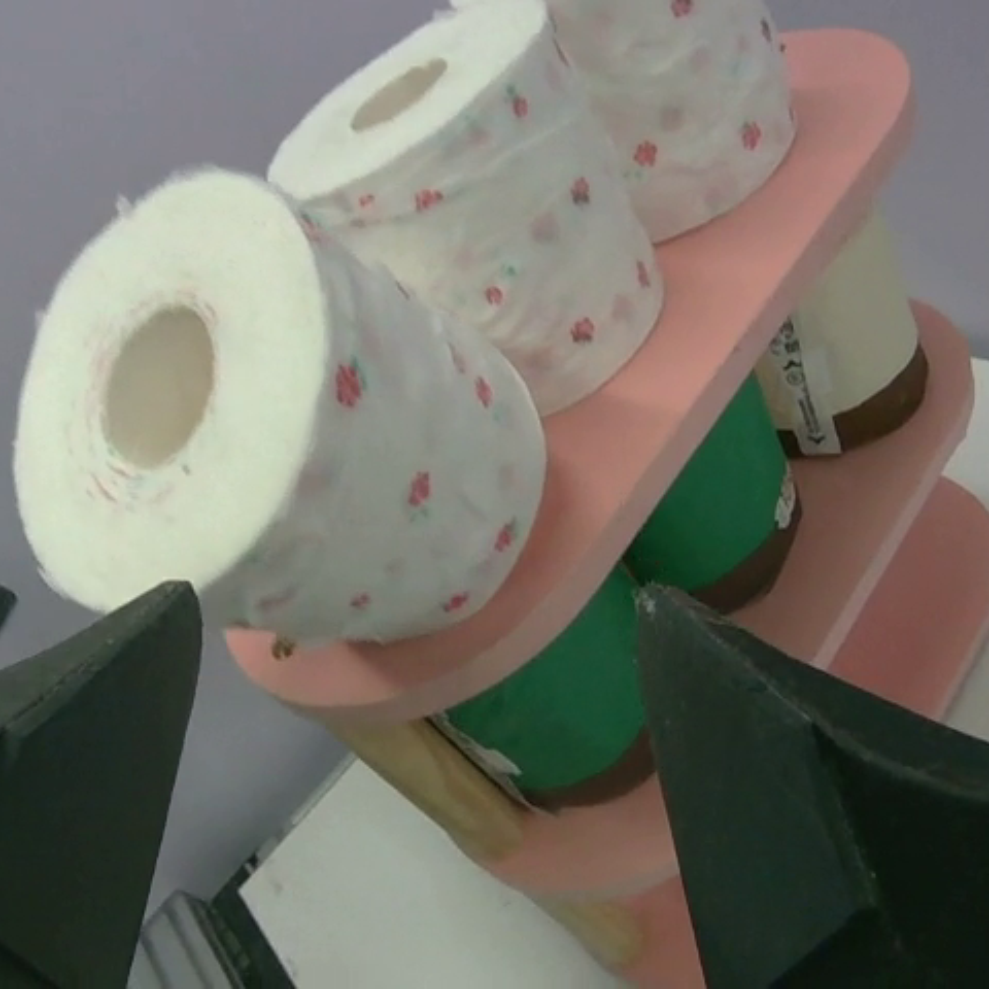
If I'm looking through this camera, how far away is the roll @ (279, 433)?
Around 7.6 inches
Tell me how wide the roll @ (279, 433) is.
Around 3.7 inches
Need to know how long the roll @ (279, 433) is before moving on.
Around 5.9 inches
